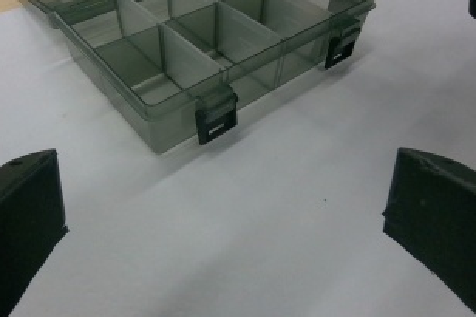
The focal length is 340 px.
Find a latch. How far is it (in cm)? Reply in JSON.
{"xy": [217, 119], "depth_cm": 19.0}
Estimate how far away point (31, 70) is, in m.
0.252
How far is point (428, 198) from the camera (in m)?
0.066
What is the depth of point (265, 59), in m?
0.197
